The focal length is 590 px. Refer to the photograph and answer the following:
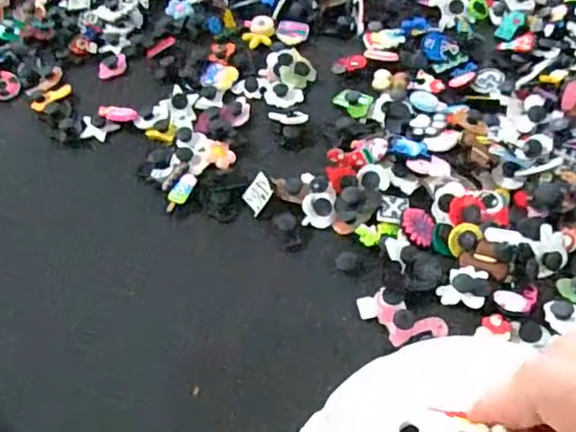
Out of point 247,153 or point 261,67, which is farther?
point 261,67

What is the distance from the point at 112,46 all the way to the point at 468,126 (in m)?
0.291

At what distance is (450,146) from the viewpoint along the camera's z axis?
38.3 centimetres

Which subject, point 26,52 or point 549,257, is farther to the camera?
point 26,52

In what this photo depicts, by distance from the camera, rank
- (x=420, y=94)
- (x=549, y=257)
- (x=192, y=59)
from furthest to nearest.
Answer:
(x=192, y=59)
(x=420, y=94)
(x=549, y=257)

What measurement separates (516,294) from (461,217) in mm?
55

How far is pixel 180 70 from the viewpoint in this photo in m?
0.455

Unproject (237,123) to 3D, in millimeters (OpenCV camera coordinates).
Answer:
(-36, -65, 417)

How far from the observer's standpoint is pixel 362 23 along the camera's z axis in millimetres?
473

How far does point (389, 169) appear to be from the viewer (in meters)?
0.377

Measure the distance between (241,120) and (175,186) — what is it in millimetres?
72

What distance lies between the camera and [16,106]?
1.486ft

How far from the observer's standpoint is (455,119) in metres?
0.394

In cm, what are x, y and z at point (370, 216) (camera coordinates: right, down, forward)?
(5.1, 0.0, 35.9)

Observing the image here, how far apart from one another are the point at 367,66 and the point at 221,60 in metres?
0.114

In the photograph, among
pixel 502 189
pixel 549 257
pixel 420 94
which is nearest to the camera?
pixel 549 257

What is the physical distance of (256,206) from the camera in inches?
14.67

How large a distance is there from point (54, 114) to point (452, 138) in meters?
0.291

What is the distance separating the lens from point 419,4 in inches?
18.94

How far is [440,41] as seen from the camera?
0.436m

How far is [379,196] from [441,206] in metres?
0.038

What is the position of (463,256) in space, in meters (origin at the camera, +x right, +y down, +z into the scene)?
(0.101, 0.023, 0.338)
